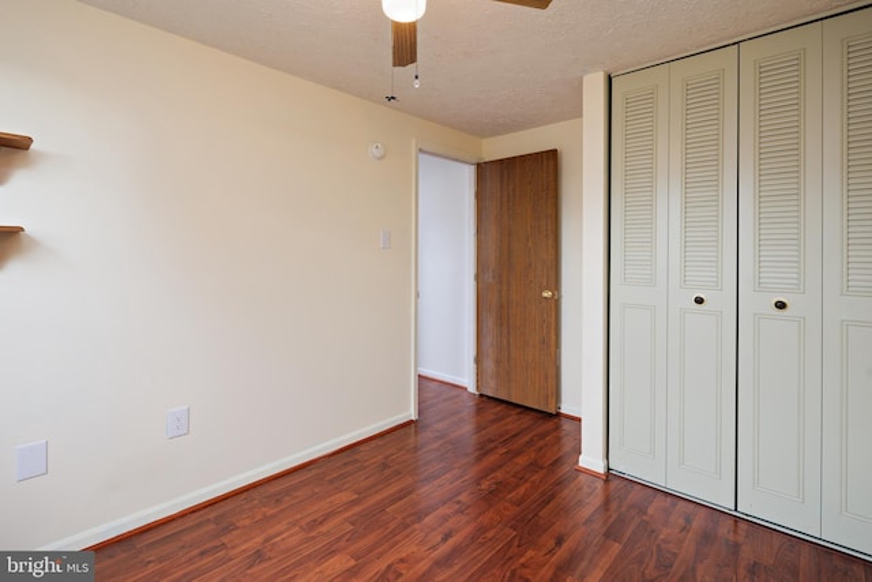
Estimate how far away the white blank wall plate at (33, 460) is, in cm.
171.8
